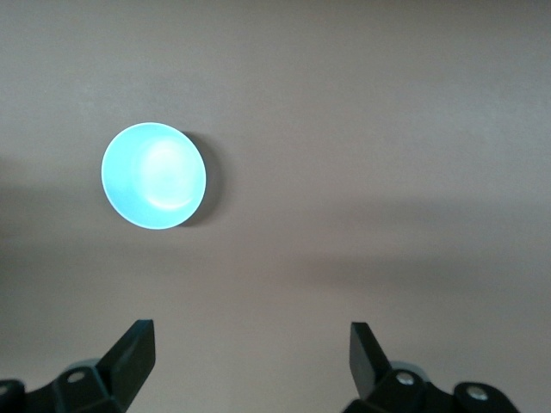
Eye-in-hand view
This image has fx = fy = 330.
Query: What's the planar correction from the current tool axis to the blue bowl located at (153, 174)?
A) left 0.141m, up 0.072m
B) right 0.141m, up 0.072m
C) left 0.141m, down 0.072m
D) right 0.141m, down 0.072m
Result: A
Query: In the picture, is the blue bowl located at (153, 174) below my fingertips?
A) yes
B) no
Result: B
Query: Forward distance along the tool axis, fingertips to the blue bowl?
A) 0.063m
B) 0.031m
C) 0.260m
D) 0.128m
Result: C
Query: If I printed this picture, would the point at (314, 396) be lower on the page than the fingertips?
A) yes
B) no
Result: A
